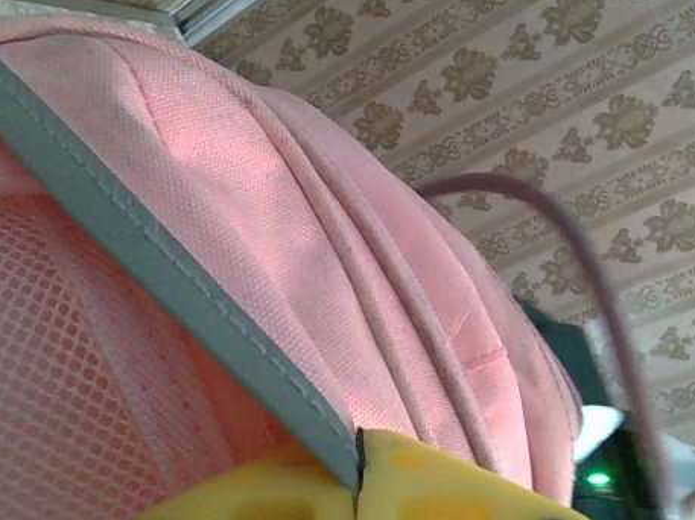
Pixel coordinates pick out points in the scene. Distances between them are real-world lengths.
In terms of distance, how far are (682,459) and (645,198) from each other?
49.6 cm

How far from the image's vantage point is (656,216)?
28.36 inches

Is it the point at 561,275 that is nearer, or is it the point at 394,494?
the point at 394,494

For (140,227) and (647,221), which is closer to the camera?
(140,227)

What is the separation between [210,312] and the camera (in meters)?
0.077

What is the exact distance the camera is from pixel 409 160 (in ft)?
2.592

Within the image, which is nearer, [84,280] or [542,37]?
[84,280]

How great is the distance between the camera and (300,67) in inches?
31.56

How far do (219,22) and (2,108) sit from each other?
79.6 cm

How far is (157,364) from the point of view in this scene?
9.9cm

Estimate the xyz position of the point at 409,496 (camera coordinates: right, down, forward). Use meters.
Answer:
(0.007, 0.028, 0.071)

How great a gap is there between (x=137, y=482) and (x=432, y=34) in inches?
28.87

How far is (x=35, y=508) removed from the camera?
9.1cm

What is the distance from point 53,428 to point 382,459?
0.053m

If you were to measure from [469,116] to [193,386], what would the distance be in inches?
27.87

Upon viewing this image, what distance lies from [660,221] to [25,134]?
2.516ft

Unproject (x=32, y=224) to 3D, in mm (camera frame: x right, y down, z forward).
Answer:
(-52, -6, 96)

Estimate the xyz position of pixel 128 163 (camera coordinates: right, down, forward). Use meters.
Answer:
(-0.035, -0.015, 0.094)

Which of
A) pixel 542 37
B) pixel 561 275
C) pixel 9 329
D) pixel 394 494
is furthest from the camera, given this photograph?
pixel 561 275

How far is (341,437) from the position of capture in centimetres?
7.6

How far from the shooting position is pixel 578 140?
72.3cm

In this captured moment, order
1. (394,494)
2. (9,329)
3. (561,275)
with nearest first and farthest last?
(394,494) < (9,329) < (561,275)

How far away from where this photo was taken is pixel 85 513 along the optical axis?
0.307 feet
